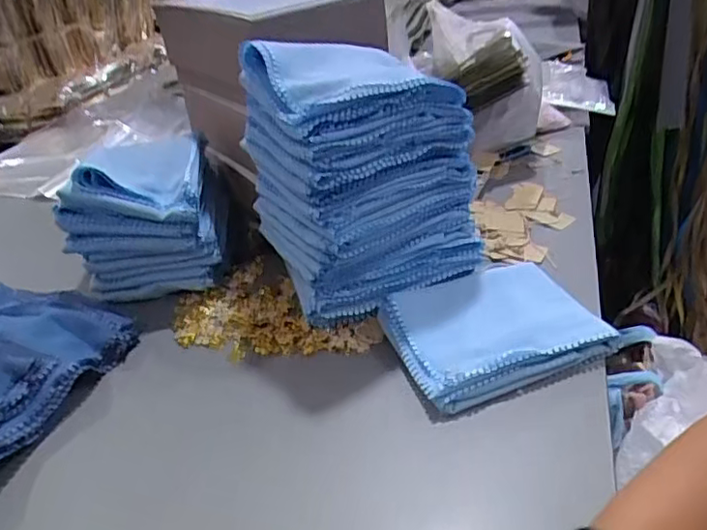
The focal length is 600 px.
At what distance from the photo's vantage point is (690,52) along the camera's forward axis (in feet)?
3.676

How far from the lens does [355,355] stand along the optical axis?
2.048ft

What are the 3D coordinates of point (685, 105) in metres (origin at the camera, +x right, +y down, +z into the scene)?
(0.640, -0.307, 1.150)

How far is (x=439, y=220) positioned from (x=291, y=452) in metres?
0.289

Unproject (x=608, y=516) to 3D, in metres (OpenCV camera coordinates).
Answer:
(0.151, 0.149, 0.352)

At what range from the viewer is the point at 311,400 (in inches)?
22.51

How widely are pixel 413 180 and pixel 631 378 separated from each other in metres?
0.748

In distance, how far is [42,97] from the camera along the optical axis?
4.890ft

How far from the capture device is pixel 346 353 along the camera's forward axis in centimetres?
62.8

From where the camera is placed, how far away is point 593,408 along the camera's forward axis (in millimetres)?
549

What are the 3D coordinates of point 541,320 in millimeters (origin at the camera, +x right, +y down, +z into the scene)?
(188, 56, 598)

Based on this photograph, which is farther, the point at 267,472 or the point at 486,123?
the point at 486,123

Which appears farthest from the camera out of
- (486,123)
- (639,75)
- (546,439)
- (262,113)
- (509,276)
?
(639,75)

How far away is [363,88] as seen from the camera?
0.570m

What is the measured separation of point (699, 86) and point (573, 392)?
0.877 meters

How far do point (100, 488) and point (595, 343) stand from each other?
0.502 metres

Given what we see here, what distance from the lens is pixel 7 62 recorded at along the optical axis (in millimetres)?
1486

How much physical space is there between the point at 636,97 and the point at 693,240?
1.076ft

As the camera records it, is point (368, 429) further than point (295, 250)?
No

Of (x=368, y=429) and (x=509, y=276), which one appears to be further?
(x=509, y=276)

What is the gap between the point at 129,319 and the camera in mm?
683

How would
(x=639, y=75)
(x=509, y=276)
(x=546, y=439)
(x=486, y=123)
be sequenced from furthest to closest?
(x=639, y=75), (x=486, y=123), (x=509, y=276), (x=546, y=439)

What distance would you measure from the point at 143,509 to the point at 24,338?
0.221m
